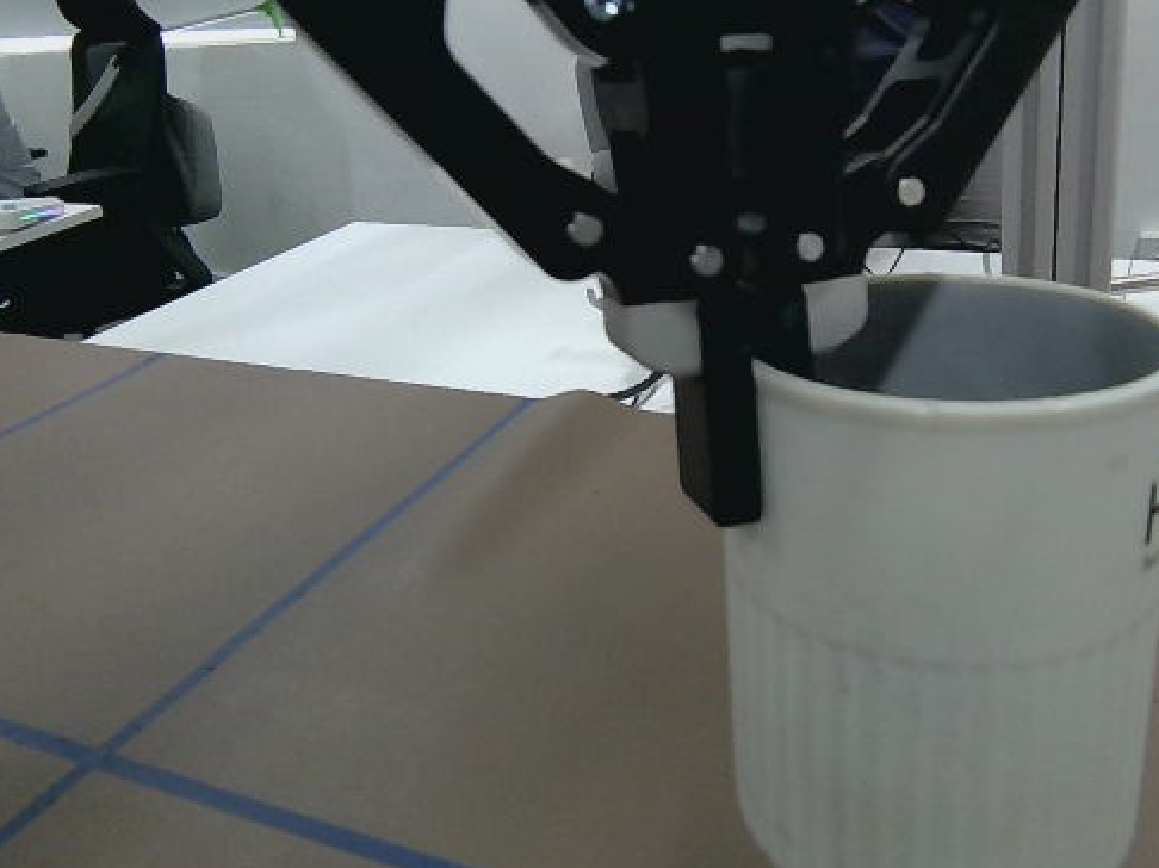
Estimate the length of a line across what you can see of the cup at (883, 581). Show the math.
Physical size ~ 8.2 cm
Endpoints: (725, 562), (1158, 614)
Apparent size = sqrt((1158 - 725)**2 + (614 - 562)**2) = 436 px
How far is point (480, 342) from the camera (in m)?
1.261
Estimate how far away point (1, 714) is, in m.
0.563
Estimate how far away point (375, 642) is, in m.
0.597
